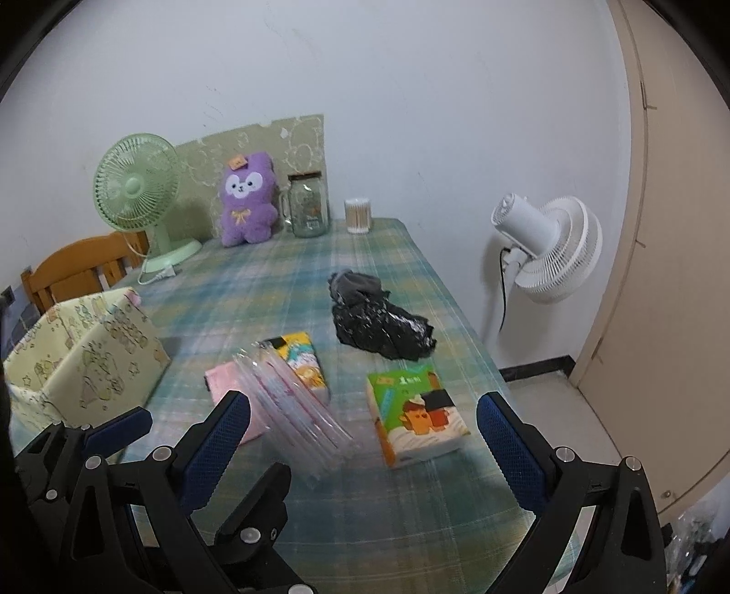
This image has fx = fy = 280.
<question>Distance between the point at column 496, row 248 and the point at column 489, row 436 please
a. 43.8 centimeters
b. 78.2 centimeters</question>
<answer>b.</answer>
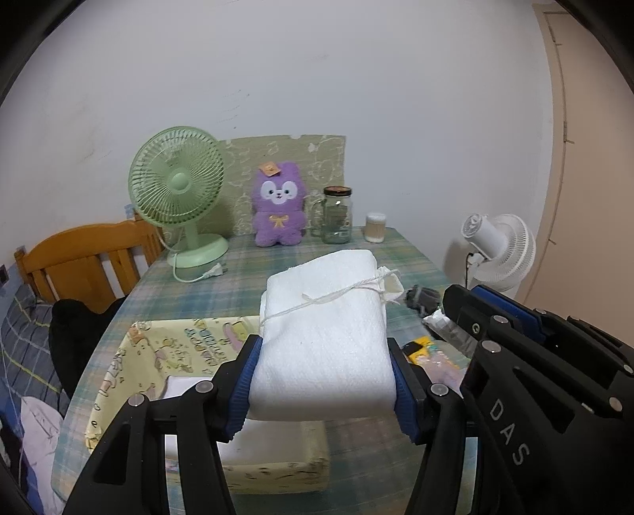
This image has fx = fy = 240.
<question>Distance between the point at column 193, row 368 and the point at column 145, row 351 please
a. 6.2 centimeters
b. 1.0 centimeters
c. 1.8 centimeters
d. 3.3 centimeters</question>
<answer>a.</answer>
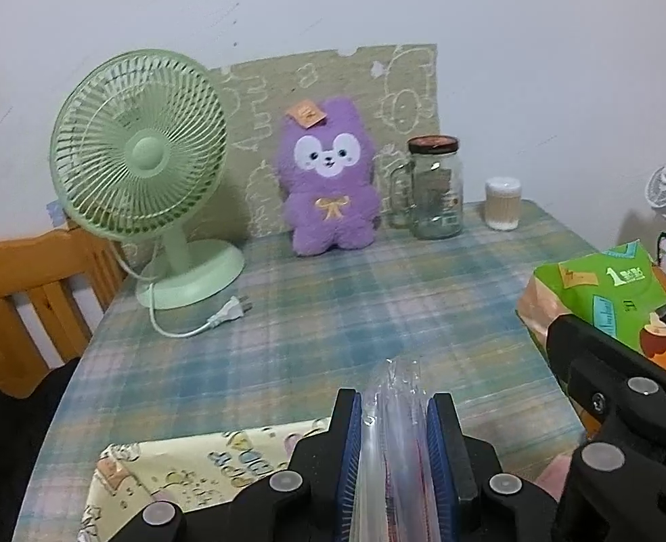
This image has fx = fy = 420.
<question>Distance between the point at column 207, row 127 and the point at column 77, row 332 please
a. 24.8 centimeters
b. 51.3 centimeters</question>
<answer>b.</answer>
